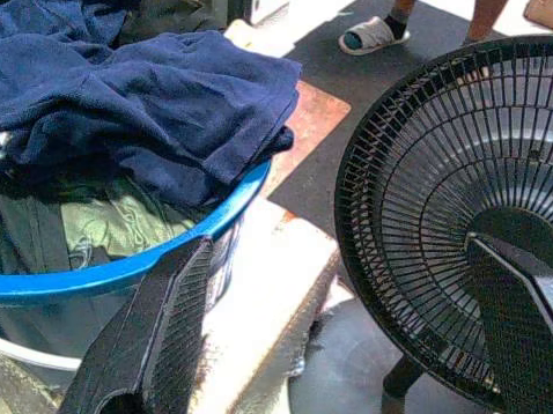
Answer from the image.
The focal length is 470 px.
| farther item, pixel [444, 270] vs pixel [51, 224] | Pixel [444, 270] |
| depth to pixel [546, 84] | 0.33 m |
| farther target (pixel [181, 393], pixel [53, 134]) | Pixel [53, 134] |
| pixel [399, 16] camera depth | 1.41 m |
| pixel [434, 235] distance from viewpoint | 0.43 m |
